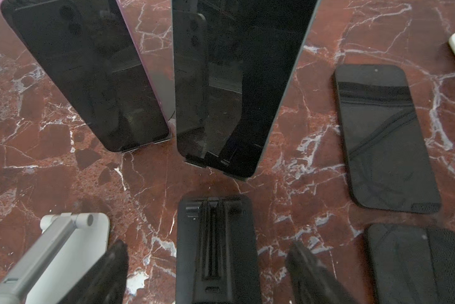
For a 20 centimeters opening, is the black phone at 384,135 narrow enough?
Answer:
yes
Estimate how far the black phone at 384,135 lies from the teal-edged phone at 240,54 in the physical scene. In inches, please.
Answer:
7.5 inches
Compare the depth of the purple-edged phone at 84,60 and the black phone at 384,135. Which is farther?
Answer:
the black phone
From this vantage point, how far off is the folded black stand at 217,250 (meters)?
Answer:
0.146 meters
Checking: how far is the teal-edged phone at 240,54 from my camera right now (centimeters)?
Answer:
11.5 centimeters
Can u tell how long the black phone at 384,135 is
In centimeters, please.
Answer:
14.6 centimeters
